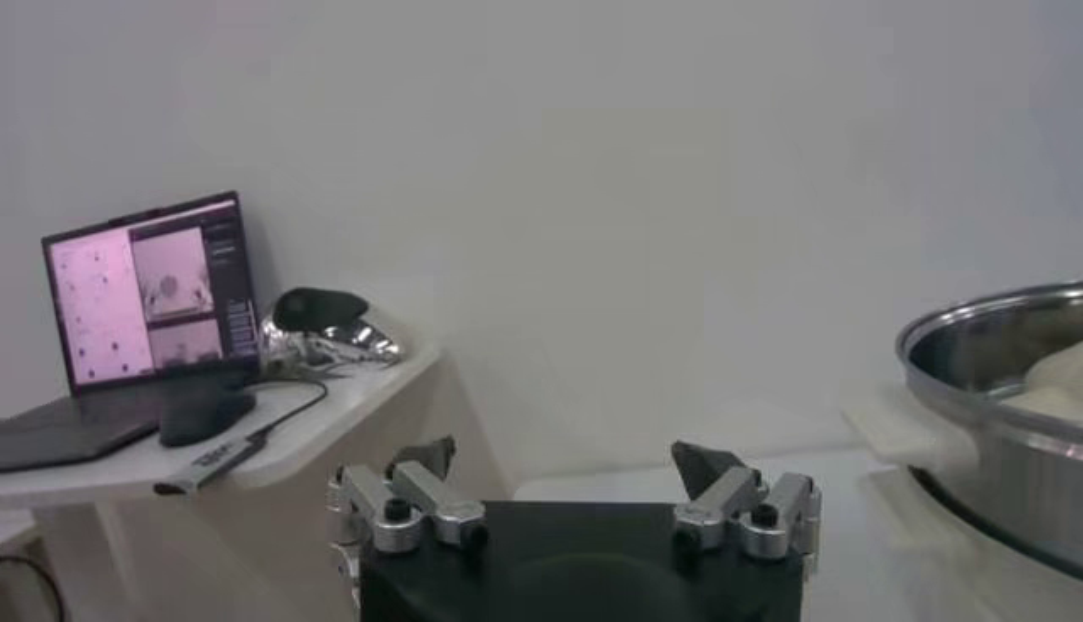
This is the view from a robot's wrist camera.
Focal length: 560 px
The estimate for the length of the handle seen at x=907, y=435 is 7.3 cm.
